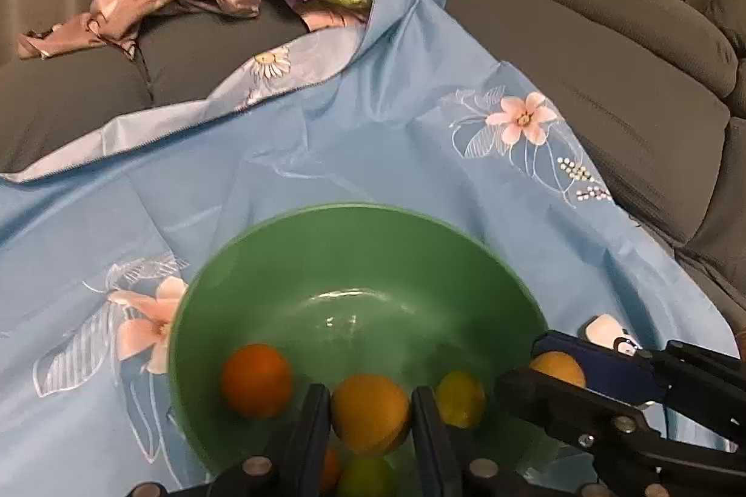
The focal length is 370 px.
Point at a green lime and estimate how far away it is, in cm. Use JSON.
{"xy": [368, 486], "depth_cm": 17.9}
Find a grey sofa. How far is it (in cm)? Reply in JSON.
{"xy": [647, 59], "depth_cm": 47.0}
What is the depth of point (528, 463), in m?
0.15
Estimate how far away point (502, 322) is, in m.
0.24
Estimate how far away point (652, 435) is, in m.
0.08
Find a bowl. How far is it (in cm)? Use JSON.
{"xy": [374, 247], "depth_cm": 26.9}
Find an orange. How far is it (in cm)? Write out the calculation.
Location: (257, 380)
Opposite edges: (257, 343), (257, 419)
Apparent size = 419 - 343 = 76 px
Real size: about 4.5 cm
Distance from the camera = focal length * real size / apparent size = 370 * 4.5 / 76 = 21.9 cm
